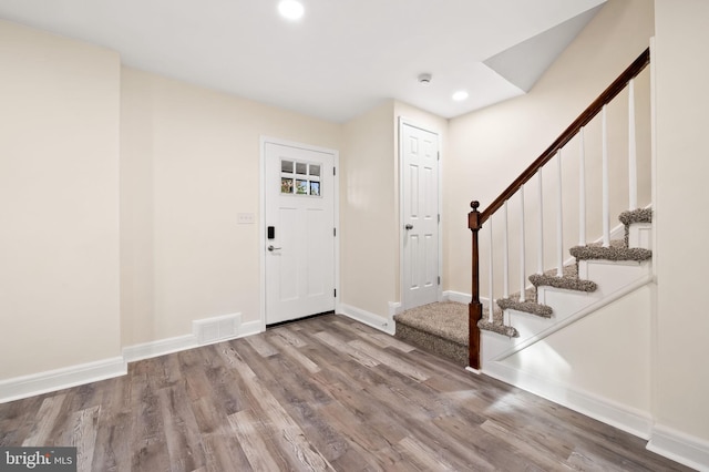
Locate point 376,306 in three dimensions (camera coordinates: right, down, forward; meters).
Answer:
(0.26, 0.84, 3.42)

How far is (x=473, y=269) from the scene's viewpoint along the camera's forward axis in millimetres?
2385

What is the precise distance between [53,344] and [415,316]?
3017 mm

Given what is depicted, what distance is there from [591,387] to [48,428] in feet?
10.8

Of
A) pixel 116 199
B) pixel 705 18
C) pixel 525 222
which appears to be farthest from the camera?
pixel 525 222

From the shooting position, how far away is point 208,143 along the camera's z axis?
2941 mm

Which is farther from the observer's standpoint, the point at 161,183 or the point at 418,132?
the point at 418,132

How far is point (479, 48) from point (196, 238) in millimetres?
3065

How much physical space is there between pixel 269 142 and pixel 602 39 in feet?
10.9

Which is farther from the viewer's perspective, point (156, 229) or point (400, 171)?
point (400, 171)

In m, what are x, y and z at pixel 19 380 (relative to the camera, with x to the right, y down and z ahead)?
(-2.34, 1.01, 2.00)

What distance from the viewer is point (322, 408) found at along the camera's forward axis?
1.89m

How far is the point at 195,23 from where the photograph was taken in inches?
79.8

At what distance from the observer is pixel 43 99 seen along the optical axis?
208cm

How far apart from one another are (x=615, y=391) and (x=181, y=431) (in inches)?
101

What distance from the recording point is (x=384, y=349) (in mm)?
2771

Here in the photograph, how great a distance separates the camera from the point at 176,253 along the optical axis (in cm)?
277

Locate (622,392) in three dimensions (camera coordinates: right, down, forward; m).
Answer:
(1.56, 0.92, 1.67)

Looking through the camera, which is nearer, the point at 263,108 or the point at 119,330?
the point at 119,330

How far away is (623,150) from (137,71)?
4.27 m

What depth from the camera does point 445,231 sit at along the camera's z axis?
384 cm

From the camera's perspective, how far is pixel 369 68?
2586 mm

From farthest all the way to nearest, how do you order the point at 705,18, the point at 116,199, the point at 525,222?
the point at 525,222 → the point at 116,199 → the point at 705,18
